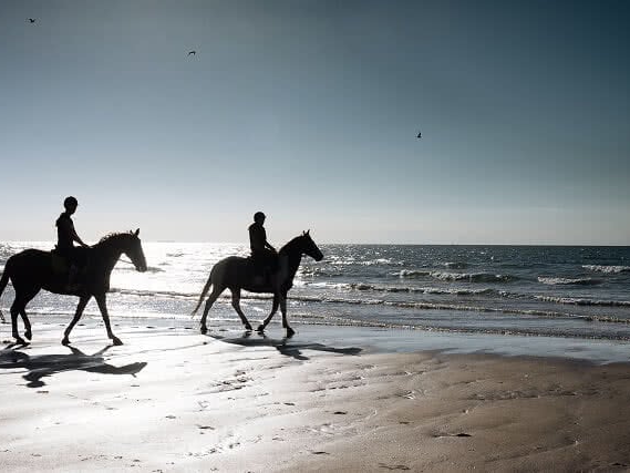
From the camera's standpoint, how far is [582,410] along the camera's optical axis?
5604 mm

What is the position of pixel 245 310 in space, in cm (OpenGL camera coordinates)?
(-262, -278, -2022)

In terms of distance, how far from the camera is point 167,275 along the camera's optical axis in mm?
49447

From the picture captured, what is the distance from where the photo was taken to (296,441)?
171 inches

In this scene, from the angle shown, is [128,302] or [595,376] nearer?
[595,376]

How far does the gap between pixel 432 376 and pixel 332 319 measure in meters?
10.3

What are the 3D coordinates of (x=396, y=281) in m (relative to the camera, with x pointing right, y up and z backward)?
(6.49, -3.61, -42.97)

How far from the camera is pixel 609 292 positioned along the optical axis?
3159 centimetres

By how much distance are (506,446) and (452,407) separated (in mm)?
1385

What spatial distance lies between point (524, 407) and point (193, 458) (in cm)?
359

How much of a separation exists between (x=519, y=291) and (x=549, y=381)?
1085 inches

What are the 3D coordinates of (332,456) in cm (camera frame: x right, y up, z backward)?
(13, -163, -399)

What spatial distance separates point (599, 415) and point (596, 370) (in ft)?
9.90

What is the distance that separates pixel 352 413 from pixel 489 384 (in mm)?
2489

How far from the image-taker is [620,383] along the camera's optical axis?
7069mm

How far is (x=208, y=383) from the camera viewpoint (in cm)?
658

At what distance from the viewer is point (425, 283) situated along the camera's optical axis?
42.0 metres

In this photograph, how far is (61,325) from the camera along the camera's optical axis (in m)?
13.9

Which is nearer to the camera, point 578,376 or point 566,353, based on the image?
point 578,376

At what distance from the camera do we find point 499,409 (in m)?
5.59

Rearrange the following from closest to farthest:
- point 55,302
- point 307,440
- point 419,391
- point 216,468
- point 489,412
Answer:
1. point 216,468
2. point 307,440
3. point 489,412
4. point 419,391
5. point 55,302

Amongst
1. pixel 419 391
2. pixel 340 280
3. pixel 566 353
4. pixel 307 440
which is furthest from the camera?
pixel 340 280
